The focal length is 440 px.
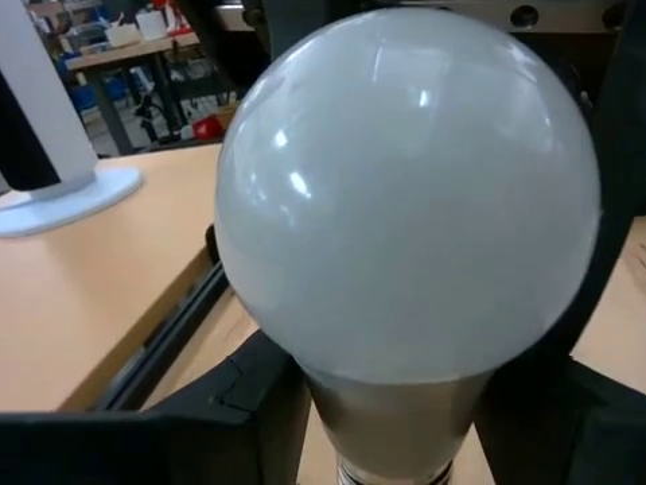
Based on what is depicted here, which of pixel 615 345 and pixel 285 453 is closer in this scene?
pixel 285 453

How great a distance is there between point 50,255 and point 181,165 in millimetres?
377

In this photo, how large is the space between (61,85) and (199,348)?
2.197 feet

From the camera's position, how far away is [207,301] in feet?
1.59

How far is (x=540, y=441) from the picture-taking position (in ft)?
0.21

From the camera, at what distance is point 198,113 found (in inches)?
128.62

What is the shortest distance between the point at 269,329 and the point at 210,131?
2992 mm

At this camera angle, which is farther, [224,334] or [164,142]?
[164,142]

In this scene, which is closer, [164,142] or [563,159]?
[563,159]

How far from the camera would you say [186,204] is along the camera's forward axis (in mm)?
777

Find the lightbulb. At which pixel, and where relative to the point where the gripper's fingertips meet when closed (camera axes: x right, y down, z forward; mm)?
(409, 196), offset (-6, -25, -60)

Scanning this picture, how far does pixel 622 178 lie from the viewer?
0.07 m

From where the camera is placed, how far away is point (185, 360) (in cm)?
42.0

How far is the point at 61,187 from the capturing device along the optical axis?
868mm

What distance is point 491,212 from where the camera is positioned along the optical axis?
4.8cm

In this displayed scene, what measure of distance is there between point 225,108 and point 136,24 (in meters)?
0.72

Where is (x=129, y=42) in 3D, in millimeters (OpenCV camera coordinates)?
(-1035, -1075, 2395)

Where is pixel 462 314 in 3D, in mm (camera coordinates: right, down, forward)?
(17, 9, 52)
